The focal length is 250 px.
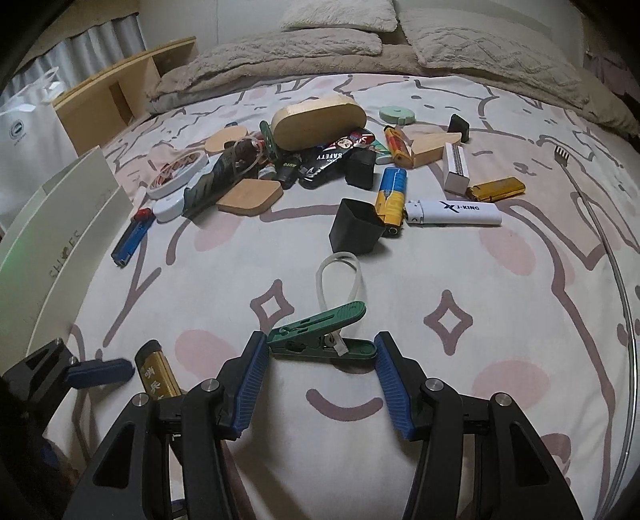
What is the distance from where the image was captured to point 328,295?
0.139m

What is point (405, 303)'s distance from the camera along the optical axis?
5.05 inches

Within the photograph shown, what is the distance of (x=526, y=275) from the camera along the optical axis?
12.1 cm

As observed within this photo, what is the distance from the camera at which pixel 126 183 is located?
33.2 cm

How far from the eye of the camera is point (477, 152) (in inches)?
8.55

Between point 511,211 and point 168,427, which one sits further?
point 511,211

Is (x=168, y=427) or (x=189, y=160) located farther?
(x=189, y=160)

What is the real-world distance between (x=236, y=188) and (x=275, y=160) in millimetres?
48

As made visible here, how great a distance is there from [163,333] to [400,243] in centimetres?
17.1

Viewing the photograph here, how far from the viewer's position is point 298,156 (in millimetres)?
219

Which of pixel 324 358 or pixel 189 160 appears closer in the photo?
pixel 324 358

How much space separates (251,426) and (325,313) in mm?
68

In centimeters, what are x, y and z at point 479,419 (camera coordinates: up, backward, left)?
(-4.9, -6.1, -5.4)

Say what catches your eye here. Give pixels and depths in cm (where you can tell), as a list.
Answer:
- white shoe box (60, 240)
- white looped tie (340, 276)
- wooden oval case (318, 122): 19.7 cm
- green clip (320, 334): 10.5 cm

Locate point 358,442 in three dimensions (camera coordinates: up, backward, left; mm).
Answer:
(-74, -91, -16)

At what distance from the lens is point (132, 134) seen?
1.734ft

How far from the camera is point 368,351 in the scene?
11.1cm

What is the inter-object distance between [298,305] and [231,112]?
483mm
